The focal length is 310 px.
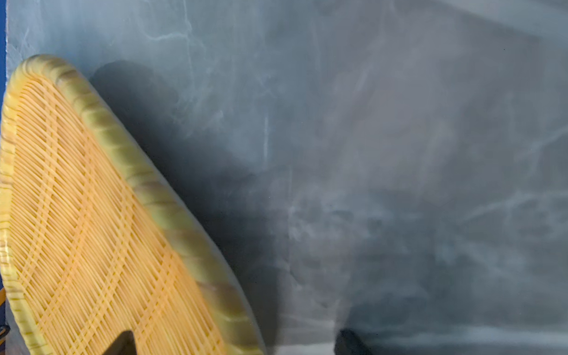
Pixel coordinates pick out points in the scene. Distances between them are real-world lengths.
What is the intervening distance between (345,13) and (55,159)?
0.163 m

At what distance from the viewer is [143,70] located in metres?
0.128

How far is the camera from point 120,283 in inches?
6.19

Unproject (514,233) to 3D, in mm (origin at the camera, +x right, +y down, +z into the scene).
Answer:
(52, 12, 82)

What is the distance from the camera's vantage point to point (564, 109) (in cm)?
7.4

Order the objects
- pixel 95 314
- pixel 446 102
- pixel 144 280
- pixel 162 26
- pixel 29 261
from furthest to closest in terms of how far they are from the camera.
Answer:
pixel 29 261 → pixel 95 314 → pixel 144 280 → pixel 162 26 → pixel 446 102

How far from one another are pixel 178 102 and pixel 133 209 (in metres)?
0.046

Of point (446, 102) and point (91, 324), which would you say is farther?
point (91, 324)

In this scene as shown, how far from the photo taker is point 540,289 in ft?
0.267

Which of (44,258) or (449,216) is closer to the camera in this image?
(449,216)

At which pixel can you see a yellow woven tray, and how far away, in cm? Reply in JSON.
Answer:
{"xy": [101, 236], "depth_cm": 15.6}

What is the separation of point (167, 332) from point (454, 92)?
5.50 inches

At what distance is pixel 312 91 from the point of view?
0.315 feet

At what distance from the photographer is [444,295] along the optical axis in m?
0.091

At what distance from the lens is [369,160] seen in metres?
0.093

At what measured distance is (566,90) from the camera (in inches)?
2.87

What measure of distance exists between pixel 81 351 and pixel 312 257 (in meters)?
0.176

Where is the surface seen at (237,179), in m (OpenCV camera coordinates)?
(-0.018, 0.001, 0.114)
